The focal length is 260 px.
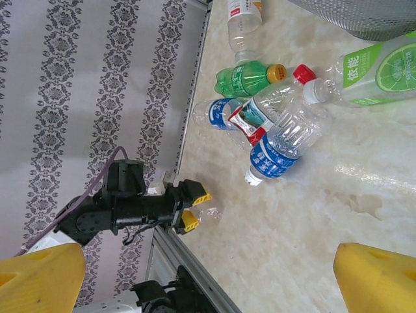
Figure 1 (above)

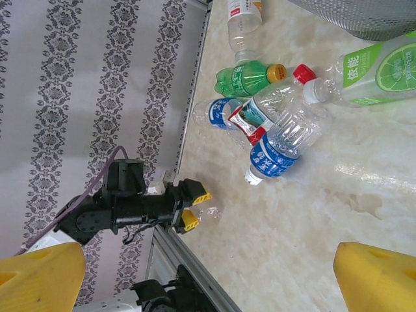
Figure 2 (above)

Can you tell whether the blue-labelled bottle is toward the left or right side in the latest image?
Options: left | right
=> right
